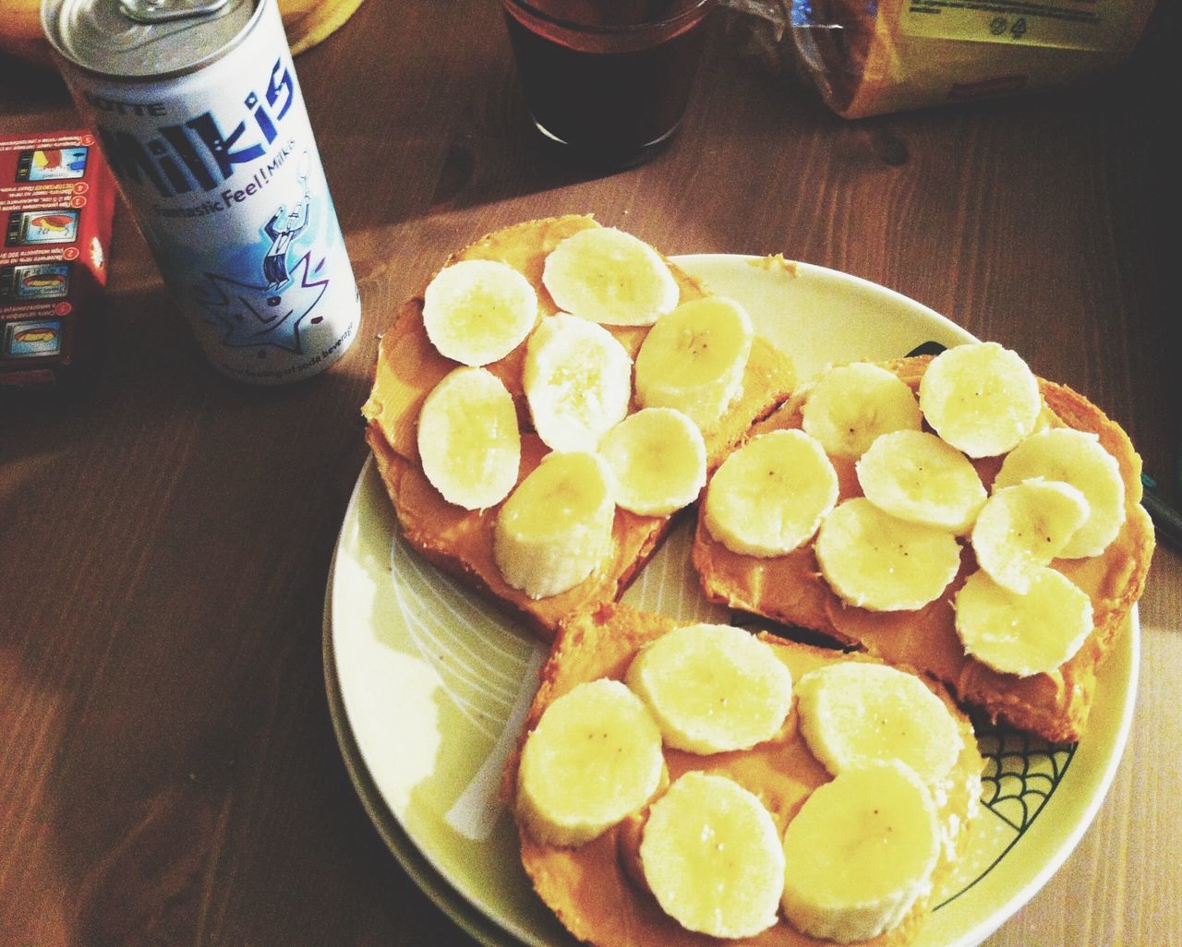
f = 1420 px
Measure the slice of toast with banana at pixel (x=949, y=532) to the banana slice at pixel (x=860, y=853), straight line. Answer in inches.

3.6in or so.

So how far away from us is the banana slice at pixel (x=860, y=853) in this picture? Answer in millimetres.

321mm from the camera.

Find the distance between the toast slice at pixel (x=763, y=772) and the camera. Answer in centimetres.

34.1cm, roughly.

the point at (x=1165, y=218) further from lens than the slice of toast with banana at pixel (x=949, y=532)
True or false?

True.

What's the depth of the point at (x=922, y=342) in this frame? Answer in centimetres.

41.0cm.

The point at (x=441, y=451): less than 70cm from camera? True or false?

True.

